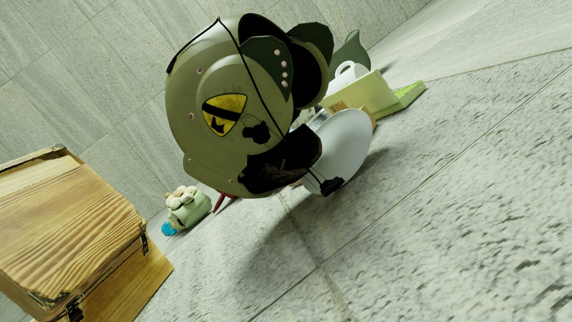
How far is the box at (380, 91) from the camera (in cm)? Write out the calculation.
Opposite edges: (320, 102), (426, 87)
True size ≈ 19.6 cm
Size in the image = √((426 - 320)² + (102 - 87)²) = 107 px
Focal length ≈ 410 px
Distance = focal length · true size / size in the image = 410 · 19.6 / 107 = 75.1 cm
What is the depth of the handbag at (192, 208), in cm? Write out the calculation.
Opposite edges: (167, 219), (211, 199)
True size ≈ 13.8 cm
Size in the image = √((211 - 167)² + (219 - 199)²) = 48 px
Distance = focal length · true size / size in the image = 410 · 13.8 / 48 = 117.9 cm
